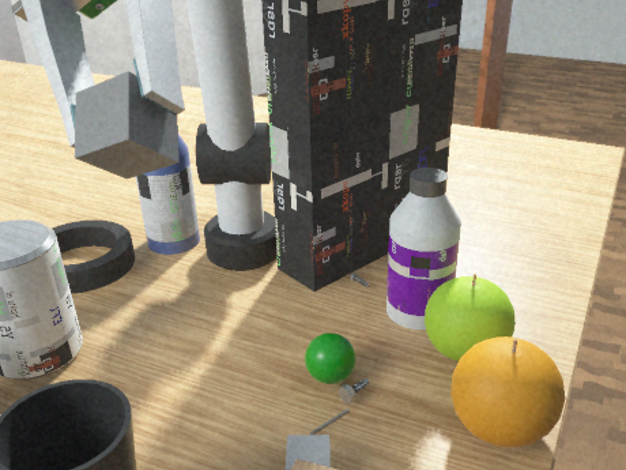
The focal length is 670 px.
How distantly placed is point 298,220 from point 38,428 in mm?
305

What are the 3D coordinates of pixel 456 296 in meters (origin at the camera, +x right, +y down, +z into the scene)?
(0.111, 0.048, 0.512)

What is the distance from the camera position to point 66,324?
1.755 ft

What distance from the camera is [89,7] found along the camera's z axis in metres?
0.391

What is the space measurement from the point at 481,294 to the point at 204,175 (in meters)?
0.278

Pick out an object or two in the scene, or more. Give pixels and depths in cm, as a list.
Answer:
- bottle (421, 247): 53.8 cm

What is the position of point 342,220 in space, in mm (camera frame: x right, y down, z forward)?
(27, -14, 621)

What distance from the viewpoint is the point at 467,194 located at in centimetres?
80.8

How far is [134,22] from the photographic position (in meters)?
0.321

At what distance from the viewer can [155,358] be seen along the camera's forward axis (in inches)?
21.77

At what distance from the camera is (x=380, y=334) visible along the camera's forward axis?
1.883 feet

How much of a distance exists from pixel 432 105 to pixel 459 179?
0.217 meters

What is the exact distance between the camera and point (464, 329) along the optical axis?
1.644 ft

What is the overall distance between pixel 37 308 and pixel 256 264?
0.221 metres

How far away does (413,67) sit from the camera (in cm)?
60.9
